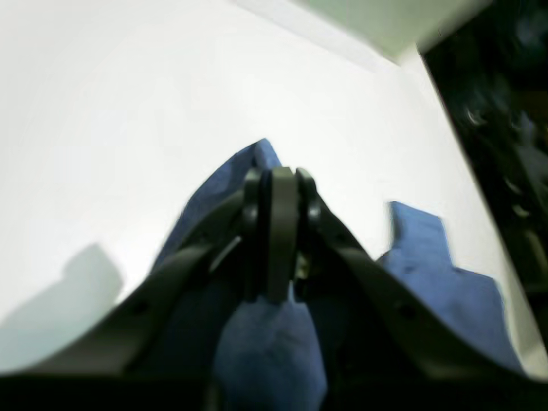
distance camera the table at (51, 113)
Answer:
About 221 mm.
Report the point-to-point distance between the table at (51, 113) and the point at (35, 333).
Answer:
About 147 mm.
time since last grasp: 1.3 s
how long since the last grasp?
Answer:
It's been 1.3 s since the last grasp.
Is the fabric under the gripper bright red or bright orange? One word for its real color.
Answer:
Blue
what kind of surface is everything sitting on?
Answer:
It's a plain, smooth white surface, probably a tabletop.
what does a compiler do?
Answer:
It translates source code into a lower-level form, such as machine code, that a computer can run.
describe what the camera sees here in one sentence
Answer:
A dark gripper reaches over a dark blue piece of fabric on a white surface, with more blue fabric off to the right.
